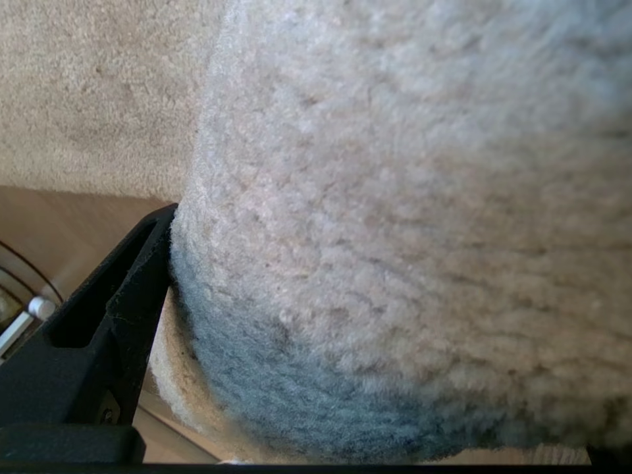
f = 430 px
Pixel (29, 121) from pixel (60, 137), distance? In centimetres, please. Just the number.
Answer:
3.0
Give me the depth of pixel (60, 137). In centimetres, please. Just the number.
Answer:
33.4
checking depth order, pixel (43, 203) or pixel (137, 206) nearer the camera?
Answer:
pixel (137, 206)
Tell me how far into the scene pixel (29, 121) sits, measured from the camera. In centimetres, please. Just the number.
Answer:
33.6
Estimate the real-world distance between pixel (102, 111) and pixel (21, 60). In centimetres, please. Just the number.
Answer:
6.1
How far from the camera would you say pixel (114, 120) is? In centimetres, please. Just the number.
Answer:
28.0
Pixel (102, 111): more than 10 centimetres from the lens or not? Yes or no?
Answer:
Yes.
